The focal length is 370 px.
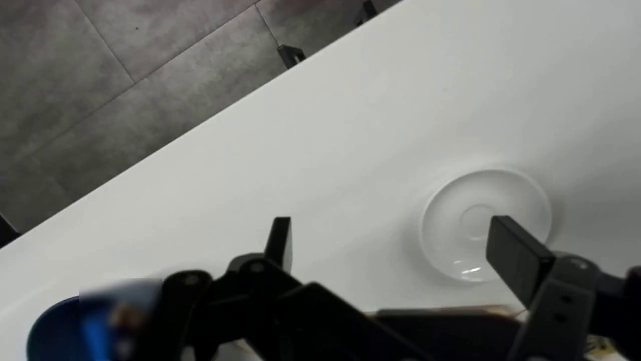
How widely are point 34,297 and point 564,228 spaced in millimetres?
562

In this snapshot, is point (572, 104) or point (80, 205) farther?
point (80, 205)

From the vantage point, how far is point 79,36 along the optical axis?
1075mm

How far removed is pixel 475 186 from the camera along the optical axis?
33.6 cm

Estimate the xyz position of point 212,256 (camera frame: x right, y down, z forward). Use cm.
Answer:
(-11.4, 7.7, 38.0)

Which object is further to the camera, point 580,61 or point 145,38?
point 145,38

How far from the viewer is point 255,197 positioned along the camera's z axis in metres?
0.356

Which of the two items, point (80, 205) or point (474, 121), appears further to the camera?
point (80, 205)

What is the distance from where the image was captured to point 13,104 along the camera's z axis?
45.20 inches

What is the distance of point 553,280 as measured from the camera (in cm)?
10.0

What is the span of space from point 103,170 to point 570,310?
137.8cm

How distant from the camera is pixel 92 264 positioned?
0.391 metres

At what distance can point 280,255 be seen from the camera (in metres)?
0.125

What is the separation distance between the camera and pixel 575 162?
33.1 cm

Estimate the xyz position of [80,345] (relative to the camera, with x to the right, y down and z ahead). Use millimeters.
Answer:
(-248, 167, 377)

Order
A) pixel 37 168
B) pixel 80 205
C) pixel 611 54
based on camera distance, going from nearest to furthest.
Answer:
pixel 611 54 → pixel 80 205 → pixel 37 168

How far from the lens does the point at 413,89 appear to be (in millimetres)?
316

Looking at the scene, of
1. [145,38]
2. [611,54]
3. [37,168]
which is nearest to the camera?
[611,54]

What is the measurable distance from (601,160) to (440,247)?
0.161 m

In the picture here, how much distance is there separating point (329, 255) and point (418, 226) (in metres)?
0.094

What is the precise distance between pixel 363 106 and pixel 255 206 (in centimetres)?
14.1

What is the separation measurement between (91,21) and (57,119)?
12.89 inches

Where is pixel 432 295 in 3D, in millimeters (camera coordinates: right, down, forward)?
(116, 119, 387)
